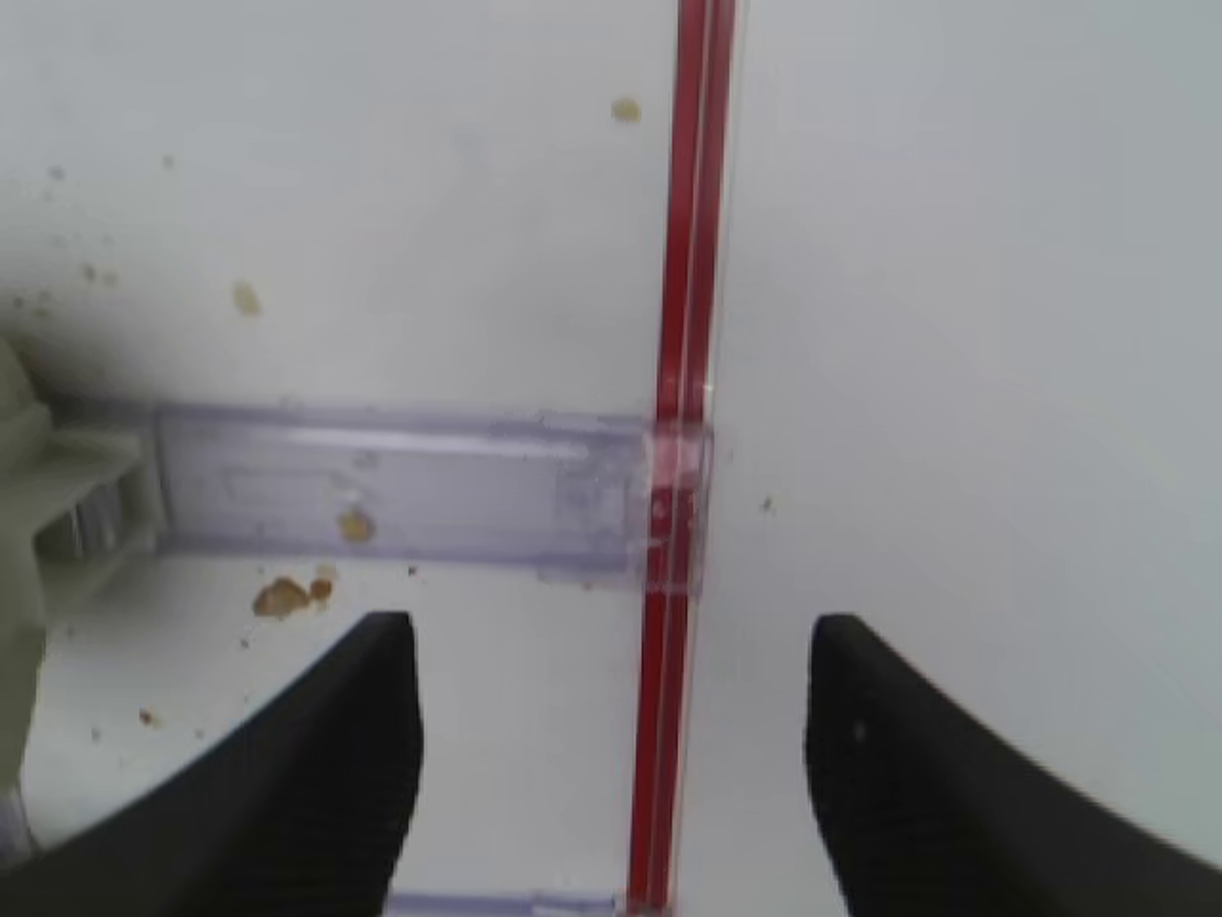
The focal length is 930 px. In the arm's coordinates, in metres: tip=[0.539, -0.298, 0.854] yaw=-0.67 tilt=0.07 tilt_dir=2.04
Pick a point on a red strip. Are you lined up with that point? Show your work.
Red strip: at (678, 461)
Where the gripper would land: (637, 446)
Gap right in the image ≈ 0.009 m
Gap up in the image ≈ -0.003 m
Image right, in the arm's axes = (cos(yaw), sin(yaw)) = (cos(-0.67), sin(-0.67)) = (0.784, -0.621)
Image up, in the arm's axes = (-sin(yaw), cos(yaw)) = (0.621, 0.784)
Move = gap right × image right + gap up × image up = 0.009 × (0.784, -0.621) + (-0.003) × (0.621, 0.784) = (0.005, -0.008) m
New position = tip + move = (0.539, -0.298) + (0.005, -0.008) = (0.544, -0.306) m
Length of the move = √(0.005² + (-0.008)²) = 0.009 m
Lined up (within 0.02 m)? 0.009 < 0.02, so yes
